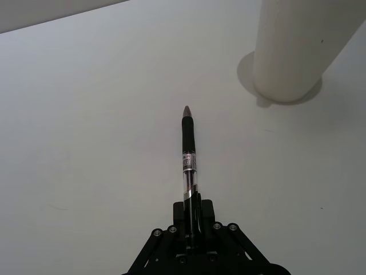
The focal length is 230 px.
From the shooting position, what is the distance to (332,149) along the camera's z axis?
20.9 cm

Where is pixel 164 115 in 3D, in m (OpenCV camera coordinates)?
(-0.019, -0.019, 0.222)

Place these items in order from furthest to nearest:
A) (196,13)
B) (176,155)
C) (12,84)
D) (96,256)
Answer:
(196,13) → (12,84) → (176,155) → (96,256)

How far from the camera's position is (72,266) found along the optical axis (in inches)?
6.46

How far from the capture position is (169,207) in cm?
18.5

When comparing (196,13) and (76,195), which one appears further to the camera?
(196,13)

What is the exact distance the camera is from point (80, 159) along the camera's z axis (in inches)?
7.72

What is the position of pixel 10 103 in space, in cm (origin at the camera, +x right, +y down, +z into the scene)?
(-17.7, -3.1, 22.7)

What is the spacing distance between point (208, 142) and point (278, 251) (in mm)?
102

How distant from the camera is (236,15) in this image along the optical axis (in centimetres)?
30.2

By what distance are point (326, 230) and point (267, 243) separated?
51mm

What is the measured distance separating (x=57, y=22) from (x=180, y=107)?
22.3cm

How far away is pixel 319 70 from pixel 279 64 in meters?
0.036

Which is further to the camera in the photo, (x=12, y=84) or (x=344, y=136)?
(x=12, y=84)

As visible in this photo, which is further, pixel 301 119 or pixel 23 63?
pixel 23 63

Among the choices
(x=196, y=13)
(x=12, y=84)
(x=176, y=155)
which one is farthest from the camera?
(x=196, y=13)

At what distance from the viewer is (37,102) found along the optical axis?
22.8 centimetres

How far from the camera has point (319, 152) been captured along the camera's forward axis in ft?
0.679

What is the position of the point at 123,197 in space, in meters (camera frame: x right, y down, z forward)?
(-0.050, 0.052, 0.186)

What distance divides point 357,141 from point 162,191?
19.0 cm

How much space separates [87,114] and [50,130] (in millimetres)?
36

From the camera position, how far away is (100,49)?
0.270 metres

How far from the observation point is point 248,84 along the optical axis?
0.243 m
